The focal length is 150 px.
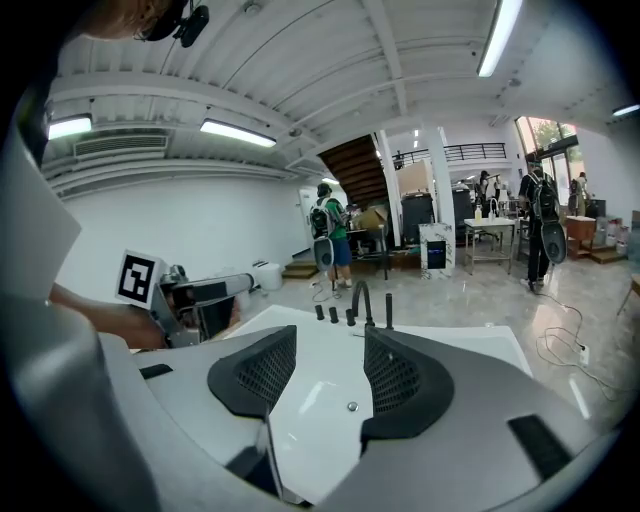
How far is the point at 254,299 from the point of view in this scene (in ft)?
8.680

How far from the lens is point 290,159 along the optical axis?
3.040 m

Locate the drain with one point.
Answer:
(352, 406)

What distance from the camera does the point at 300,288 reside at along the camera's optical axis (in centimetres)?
281.4

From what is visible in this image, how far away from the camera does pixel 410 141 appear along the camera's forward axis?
528.1cm

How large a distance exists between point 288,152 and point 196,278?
121.30 inches

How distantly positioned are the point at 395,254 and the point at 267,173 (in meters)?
3.216

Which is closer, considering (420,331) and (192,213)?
(420,331)

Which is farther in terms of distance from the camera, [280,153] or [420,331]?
[280,153]

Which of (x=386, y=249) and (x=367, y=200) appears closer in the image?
(x=386, y=249)

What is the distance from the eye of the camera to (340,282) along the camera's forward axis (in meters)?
2.626

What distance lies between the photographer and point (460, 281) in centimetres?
174.8

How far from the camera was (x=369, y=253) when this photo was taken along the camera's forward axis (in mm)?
2904

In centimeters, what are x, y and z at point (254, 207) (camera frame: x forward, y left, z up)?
(322.5, 168.7, 110.2)

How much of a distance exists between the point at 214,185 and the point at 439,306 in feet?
13.460

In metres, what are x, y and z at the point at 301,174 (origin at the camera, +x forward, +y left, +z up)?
(3.899, 0.718, 2.248)

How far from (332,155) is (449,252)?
125.70 inches

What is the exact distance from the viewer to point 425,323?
1291 millimetres
